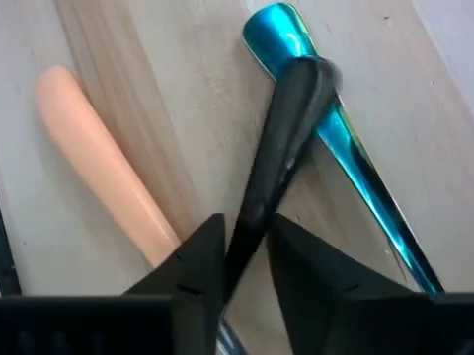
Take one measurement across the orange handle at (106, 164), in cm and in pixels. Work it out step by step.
Actual size ≈ 1.8 cm
Edges: (82, 180), (123, 154)
Apparent size = sqrt((123 - 82)^2 + (180 - 154)^2) = 49 px
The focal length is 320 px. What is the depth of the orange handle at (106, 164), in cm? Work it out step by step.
Depth = focal length * actual size / apparent size = 320 * 1.8 / 49 = 11.8 cm
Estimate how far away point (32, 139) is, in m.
0.146
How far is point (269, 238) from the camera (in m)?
0.104
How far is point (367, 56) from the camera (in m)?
0.101
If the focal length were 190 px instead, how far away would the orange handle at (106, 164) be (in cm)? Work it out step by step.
Depth = focal length * actual size / apparent size = 190 * 1.8 / 49 = 7.0 cm
